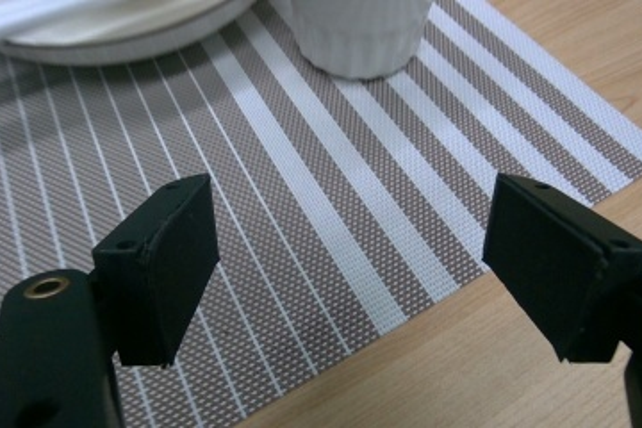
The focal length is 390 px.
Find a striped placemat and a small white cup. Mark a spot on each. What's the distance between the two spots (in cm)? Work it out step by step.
Striped placemat: at (352, 166), depth ≈ 16.3 cm
Small white cup: at (357, 36), depth ≈ 16.0 cm
Offset across the image ≈ 5.4 cm
Depth offset = 16.3 - 16.0 = 0.3 cm
Straight-line distance = √(offset across the image² + depth offset²) = √(5.4² + 0.3²) = 5.4 cm
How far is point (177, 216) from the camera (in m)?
0.083
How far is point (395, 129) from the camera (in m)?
0.172
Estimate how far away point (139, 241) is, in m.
0.072
